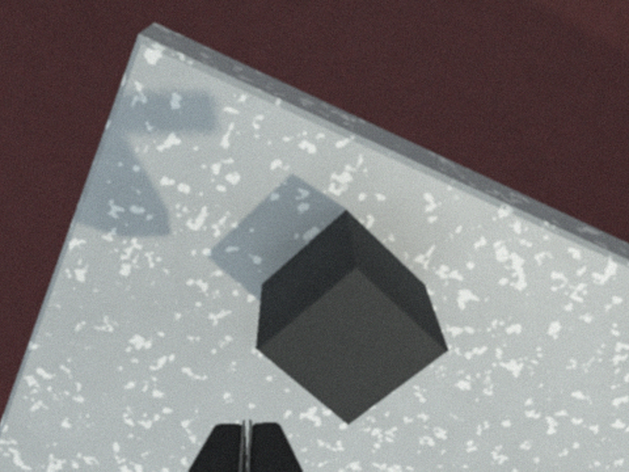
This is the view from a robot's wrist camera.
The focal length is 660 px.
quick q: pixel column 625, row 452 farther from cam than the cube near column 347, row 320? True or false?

True

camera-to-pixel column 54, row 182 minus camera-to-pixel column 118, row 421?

It's 899 mm farther away.

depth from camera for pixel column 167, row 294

239 mm, roughly.

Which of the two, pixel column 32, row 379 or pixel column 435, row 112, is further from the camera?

My answer is pixel column 435, row 112.

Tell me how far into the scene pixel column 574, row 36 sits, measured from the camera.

1082 mm, roughly.

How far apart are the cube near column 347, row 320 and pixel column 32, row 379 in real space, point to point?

Around 137 mm.

